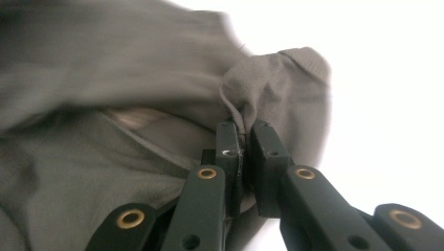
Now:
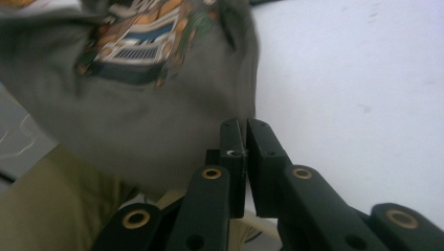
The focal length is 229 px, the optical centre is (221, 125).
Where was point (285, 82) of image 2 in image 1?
out of view
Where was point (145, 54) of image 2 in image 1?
out of view
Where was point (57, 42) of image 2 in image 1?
out of view
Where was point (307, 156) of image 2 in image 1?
out of view
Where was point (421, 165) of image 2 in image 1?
out of view
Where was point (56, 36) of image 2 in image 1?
out of view
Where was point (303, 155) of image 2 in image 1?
out of view
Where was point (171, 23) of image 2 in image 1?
out of view
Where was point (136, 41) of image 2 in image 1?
out of view
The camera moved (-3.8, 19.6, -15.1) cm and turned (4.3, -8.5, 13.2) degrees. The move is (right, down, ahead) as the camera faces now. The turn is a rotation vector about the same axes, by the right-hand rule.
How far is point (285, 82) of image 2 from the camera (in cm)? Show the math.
Same point in image 1: out of view, so can't triangulate
Depth ≈ 19.3 cm
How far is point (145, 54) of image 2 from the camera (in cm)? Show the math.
Same point in image 1: out of view, so can't triangulate
Depth ≈ 21.5 cm
